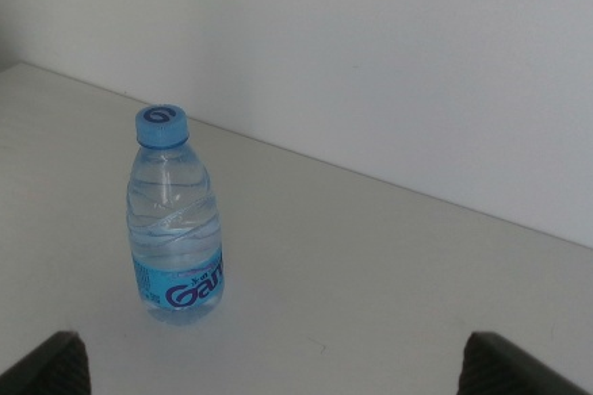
1. Give me the width of the bottle, please. (in mm)
60mm
2. 10mm of clearance, enough for the blue cap? Write 1 for yes and 0 for no.
0
3. what is distance of the blue cap to the camera
(in mm)
371mm
4. What's the distance from my viewpoint to the bottle, in mm?
389mm
